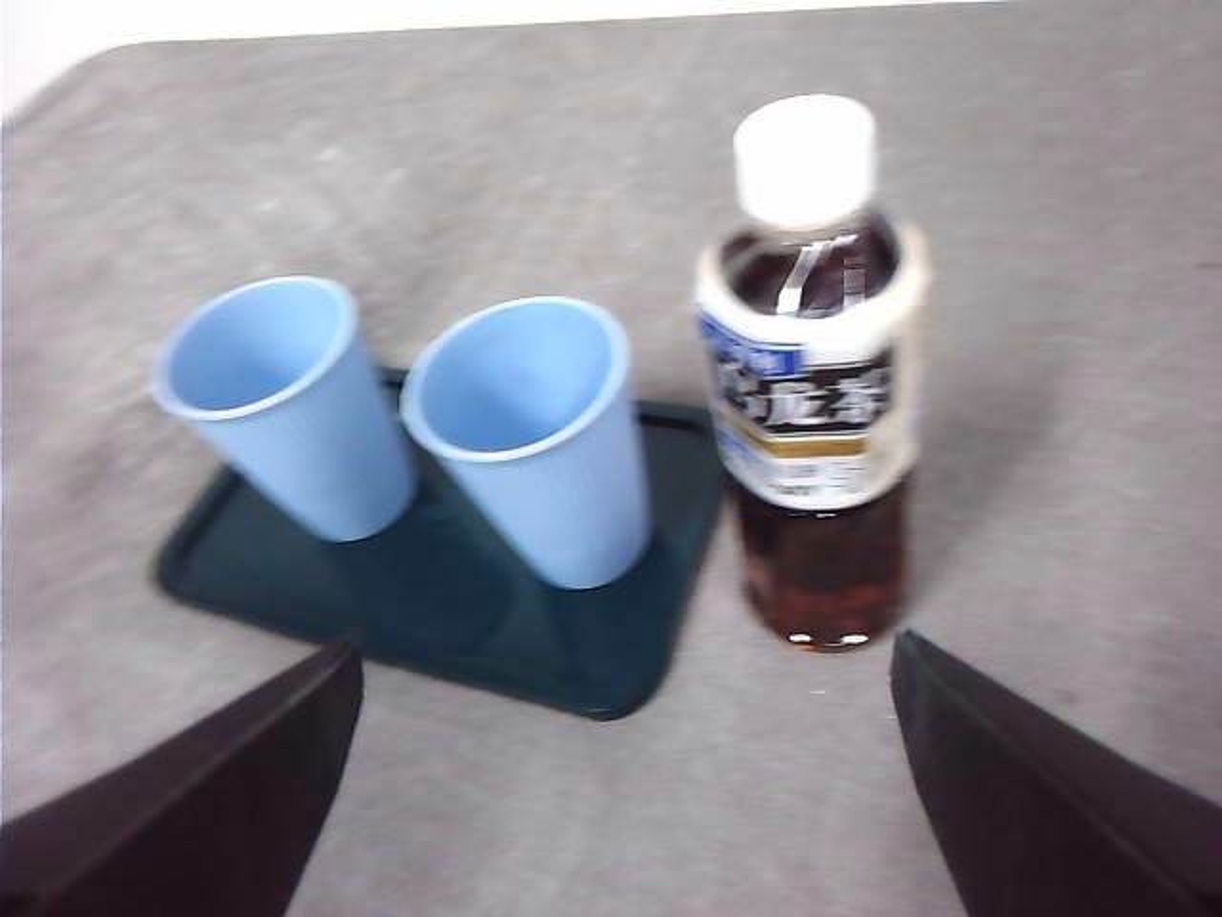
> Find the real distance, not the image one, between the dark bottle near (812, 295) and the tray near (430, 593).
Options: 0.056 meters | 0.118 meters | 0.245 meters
0.245 meters
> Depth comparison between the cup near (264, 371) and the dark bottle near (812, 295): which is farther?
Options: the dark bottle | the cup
the cup
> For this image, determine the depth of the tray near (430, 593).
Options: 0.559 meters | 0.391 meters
0.391 meters
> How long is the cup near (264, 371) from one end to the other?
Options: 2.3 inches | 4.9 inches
4.9 inches
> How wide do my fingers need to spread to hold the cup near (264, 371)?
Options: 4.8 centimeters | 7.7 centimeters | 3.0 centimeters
7.7 centimeters
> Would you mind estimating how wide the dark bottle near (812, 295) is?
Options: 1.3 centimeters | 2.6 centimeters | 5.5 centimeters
5.5 centimeters
